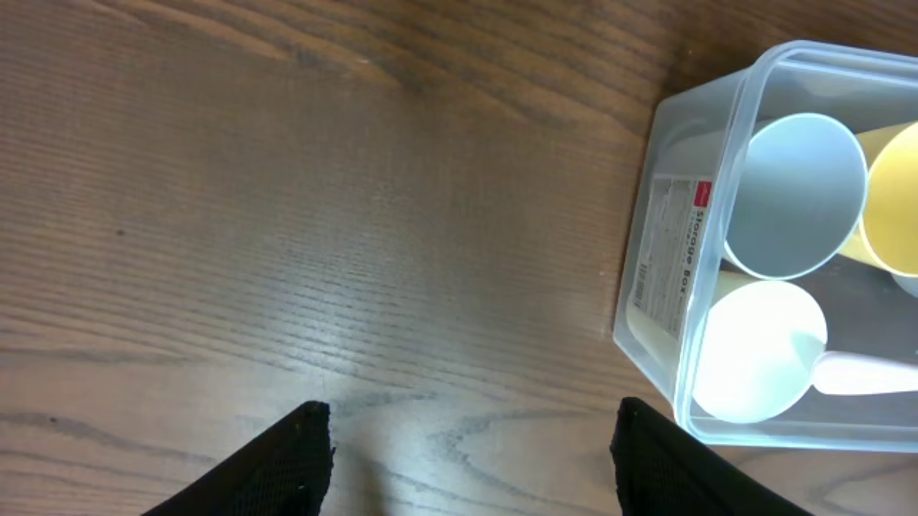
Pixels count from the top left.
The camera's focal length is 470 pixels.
**What lateral offset separates the yellow cup at (881, 244) from the gripper's fingertips?**
right 8.2 inches

**How far do I shift left or right to line up with the white cup at (766, 331)?**
right 5.9 inches

